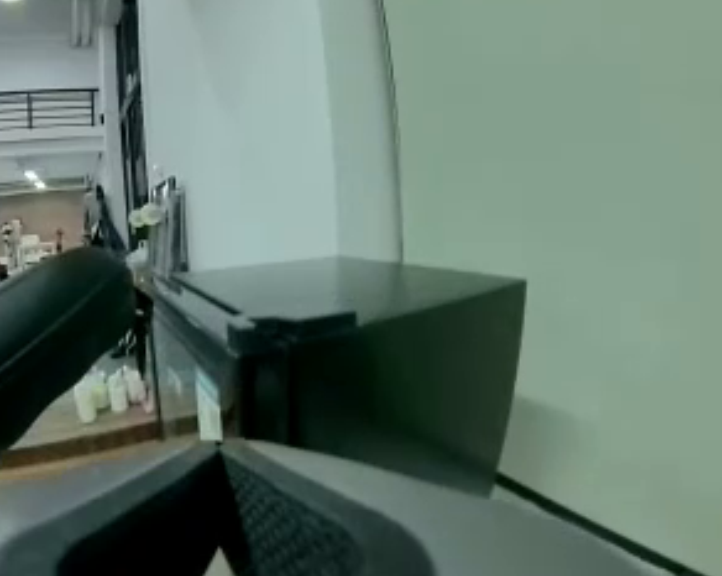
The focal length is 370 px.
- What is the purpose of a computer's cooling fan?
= It moves air through the computer to carry heat away from its components.
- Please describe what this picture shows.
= The picture shows an indoor space viewed past parts of a gripper, with a dark, box-shaped piece of furniture or equipment against a pale wall and a railed upper level in the background.
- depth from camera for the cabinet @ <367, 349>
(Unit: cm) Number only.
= 32.5
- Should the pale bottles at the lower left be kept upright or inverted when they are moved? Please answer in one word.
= Upright
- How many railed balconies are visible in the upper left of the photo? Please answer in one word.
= One
